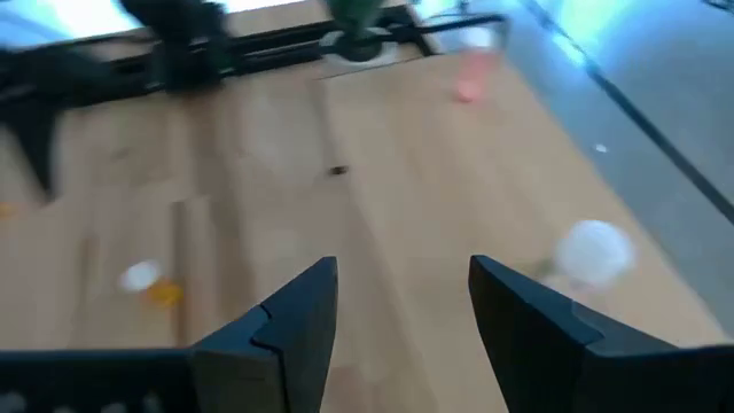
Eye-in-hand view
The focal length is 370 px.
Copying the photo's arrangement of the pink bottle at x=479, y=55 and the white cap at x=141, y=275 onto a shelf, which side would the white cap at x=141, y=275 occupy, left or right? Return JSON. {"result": "left"}
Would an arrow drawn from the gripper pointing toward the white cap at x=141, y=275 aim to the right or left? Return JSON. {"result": "left"}
